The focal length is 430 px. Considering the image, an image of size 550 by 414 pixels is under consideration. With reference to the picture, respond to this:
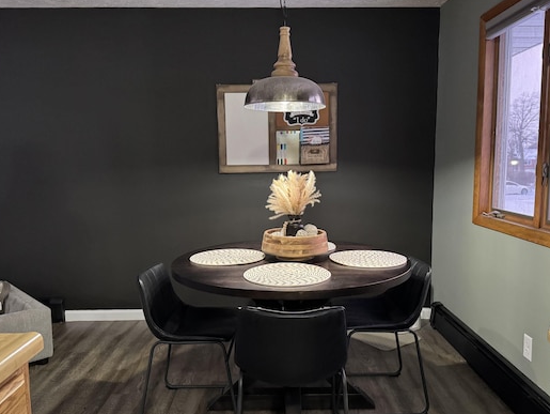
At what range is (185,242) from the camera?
3.57 meters

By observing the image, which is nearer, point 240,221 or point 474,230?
point 474,230

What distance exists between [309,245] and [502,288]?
1.18 meters

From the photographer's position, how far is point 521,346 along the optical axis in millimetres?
2251

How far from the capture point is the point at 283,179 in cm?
228

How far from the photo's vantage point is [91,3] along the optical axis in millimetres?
3298

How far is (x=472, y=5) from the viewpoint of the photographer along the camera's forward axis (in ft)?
9.24

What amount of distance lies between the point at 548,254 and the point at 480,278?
30.1 inches

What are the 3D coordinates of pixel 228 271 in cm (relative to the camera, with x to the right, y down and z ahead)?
(-22, 30, 207)

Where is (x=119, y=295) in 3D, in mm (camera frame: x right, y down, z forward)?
(-1293, 736, 3626)

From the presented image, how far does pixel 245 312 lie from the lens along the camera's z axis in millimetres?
1683

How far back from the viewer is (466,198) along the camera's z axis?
2.93 metres

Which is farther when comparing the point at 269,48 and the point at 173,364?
the point at 269,48

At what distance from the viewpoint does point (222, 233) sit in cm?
357

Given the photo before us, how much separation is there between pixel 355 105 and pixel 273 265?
1860 mm

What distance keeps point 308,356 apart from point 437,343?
1.84 metres

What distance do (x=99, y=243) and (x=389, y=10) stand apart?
2.97 m

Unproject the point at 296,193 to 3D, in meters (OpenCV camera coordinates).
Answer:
(0.11, -0.07, 2.23)

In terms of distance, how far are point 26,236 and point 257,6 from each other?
8.59ft

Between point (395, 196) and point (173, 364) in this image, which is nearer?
point (173, 364)

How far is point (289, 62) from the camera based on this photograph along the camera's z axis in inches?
86.3
